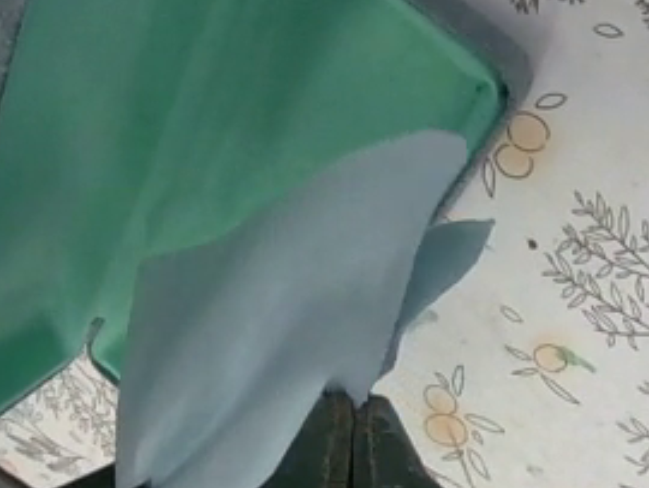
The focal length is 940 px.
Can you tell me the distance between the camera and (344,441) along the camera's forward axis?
5.08 inches

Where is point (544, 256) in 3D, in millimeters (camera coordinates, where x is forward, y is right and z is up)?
(219, 51, -3)

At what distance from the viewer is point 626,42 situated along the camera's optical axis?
18.9 centimetres

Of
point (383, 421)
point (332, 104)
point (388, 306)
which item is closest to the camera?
point (383, 421)

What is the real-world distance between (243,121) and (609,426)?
0.12 m

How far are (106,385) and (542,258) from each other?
0.17 meters

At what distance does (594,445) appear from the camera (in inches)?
9.28

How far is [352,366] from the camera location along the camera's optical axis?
0.565ft

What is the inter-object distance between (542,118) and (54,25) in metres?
0.10

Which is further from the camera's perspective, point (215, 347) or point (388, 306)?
point (215, 347)

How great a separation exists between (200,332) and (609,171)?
0.312ft

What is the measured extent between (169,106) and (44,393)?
0.16 m

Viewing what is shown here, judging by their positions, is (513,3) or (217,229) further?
(217,229)

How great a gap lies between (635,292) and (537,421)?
0.160ft

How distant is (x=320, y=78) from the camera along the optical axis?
0.23m

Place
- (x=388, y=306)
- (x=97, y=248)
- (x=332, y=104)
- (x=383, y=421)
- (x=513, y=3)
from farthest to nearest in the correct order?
(x=97, y=248)
(x=332, y=104)
(x=513, y=3)
(x=388, y=306)
(x=383, y=421)

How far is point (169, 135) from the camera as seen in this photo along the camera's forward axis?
238 mm

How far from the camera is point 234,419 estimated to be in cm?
21.0

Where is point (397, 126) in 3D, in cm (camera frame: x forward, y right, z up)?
(22.1, 1.7, 2.7)

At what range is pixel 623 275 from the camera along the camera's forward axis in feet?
0.69

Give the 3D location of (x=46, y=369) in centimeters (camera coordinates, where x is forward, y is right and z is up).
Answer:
(28.1, -8.2, -3.7)

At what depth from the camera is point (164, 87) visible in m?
0.22
